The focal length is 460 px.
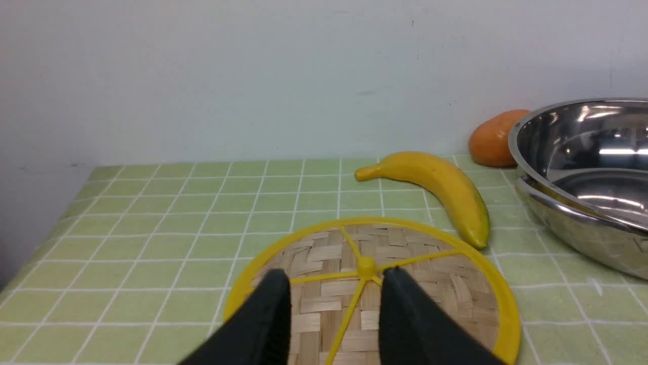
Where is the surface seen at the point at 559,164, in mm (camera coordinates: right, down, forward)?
(254, -26, 500)

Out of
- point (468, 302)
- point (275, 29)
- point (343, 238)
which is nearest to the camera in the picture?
point (468, 302)

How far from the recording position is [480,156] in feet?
1.79

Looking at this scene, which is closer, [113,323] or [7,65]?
[113,323]

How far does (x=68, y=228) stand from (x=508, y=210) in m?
0.46

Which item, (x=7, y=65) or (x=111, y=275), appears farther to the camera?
(x=7, y=65)

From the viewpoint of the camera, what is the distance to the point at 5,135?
23.15 inches

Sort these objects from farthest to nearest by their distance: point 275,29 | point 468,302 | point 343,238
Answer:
point 275,29, point 343,238, point 468,302

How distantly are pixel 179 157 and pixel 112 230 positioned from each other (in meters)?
0.15

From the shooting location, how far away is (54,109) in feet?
1.86

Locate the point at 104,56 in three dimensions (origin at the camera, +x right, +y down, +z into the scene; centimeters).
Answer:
(-25.4, -15.1, 52.7)

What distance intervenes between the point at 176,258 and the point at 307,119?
232 millimetres

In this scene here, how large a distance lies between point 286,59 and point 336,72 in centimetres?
5.9

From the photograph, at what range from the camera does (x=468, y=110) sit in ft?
1.82

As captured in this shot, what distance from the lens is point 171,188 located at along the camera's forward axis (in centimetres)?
54.7

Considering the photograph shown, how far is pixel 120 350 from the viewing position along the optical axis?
1.144 ft

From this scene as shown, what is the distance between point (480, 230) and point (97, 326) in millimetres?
335

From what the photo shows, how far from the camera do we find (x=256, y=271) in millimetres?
396

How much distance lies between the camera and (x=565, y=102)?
50.0 centimetres

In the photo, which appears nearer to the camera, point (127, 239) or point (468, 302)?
point (468, 302)

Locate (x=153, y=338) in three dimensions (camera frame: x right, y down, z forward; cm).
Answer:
(-13.3, 11.6, 35.5)

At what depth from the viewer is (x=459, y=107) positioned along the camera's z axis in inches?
21.81

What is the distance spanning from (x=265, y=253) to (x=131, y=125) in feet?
0.93
